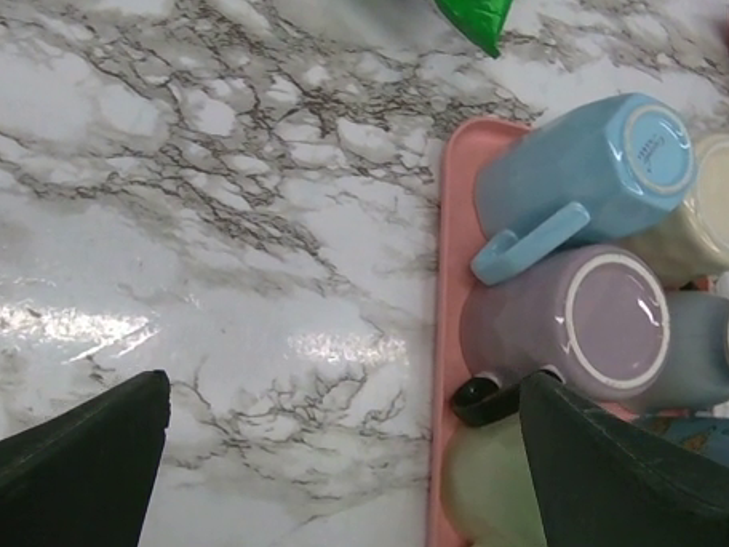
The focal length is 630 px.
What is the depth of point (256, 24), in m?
0.363
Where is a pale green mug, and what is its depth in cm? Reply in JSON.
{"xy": [489, 504], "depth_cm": 32.1}
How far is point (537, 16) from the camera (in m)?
0.443
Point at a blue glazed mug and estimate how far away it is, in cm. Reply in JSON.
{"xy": [600, 173], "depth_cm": 31.1}
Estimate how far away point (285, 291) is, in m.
0.349
